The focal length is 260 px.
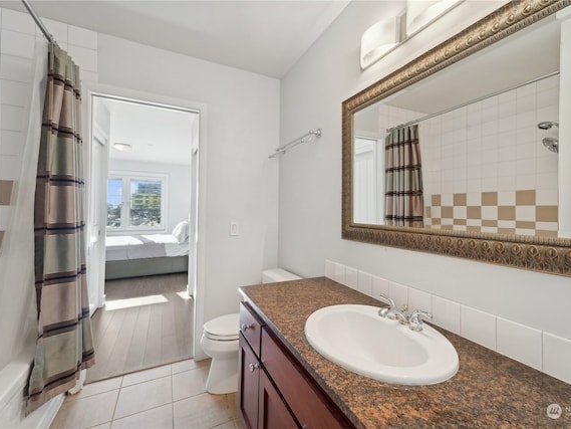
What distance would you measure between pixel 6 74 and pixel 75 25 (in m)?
0.54

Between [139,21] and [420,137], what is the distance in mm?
1926

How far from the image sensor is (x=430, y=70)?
98 centimetres

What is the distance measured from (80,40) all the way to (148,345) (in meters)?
2.42

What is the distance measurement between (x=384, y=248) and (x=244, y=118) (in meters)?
1.73

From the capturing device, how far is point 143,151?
5427mm

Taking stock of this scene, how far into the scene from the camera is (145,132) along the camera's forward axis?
13.5 ft

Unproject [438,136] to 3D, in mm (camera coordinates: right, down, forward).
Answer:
(591, -302, 973)

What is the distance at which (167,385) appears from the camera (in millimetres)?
1868

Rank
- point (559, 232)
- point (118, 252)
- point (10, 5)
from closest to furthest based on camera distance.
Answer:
point (559, 232)
point (10, 5)
point (118, 252)

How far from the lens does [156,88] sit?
2.06 m

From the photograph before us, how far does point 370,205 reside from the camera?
1.32 metres

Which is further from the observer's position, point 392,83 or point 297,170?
point 297,170

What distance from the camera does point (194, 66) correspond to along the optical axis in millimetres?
2174

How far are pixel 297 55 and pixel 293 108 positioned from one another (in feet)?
1.27

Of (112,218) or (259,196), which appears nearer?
(259,196)

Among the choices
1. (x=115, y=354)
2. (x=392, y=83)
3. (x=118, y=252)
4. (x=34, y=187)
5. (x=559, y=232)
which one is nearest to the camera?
(x=559, y=232)

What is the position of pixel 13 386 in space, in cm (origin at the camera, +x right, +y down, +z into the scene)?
(-116, 74, 119)

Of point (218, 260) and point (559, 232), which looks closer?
point (559, 232)

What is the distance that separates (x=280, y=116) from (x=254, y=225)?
1047 millimetres

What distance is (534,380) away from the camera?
63 cm

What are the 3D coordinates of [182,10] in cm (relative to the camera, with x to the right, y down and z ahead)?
(-63, -126, 165)

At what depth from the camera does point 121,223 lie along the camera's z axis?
6.33m
